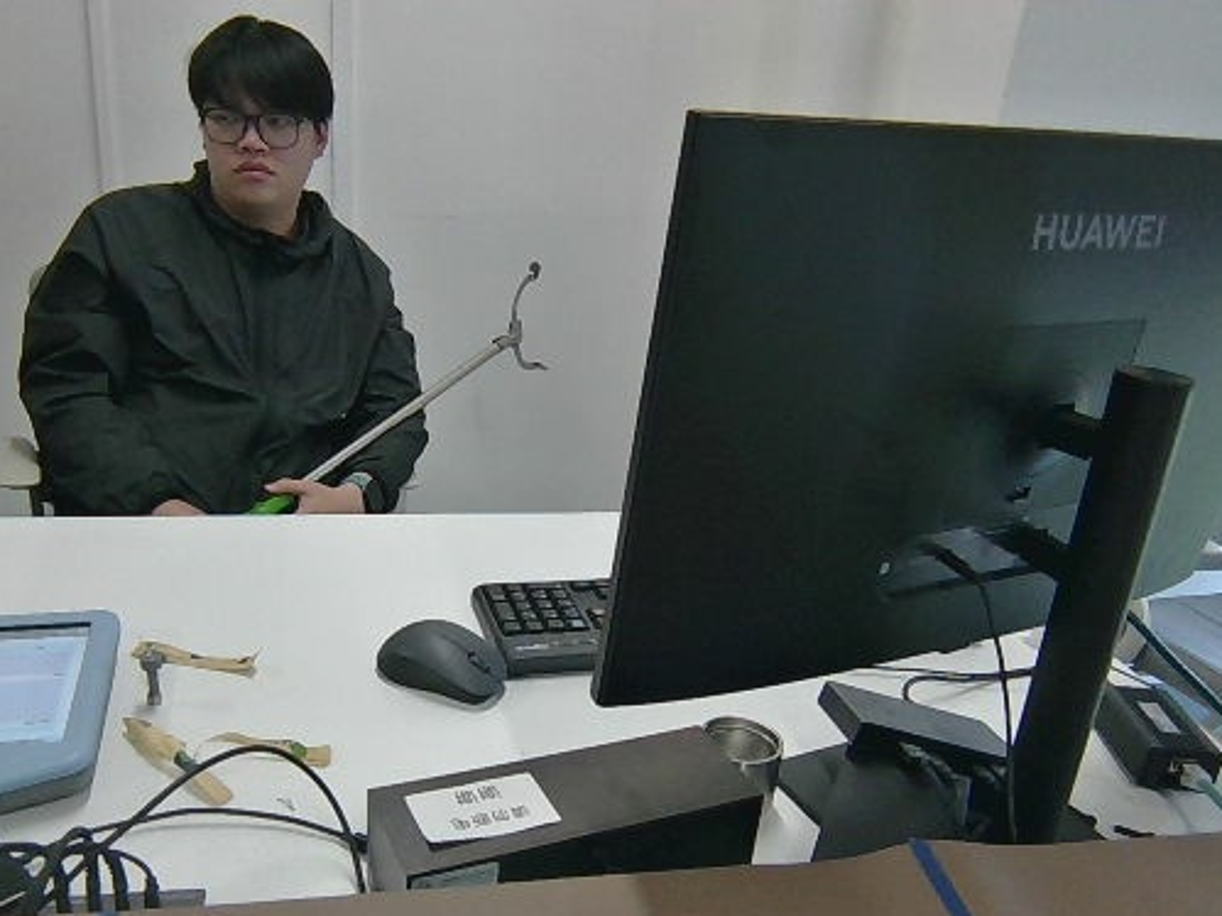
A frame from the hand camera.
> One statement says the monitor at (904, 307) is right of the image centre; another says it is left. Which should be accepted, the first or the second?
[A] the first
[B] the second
A
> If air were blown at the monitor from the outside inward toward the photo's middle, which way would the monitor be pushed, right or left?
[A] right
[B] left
B
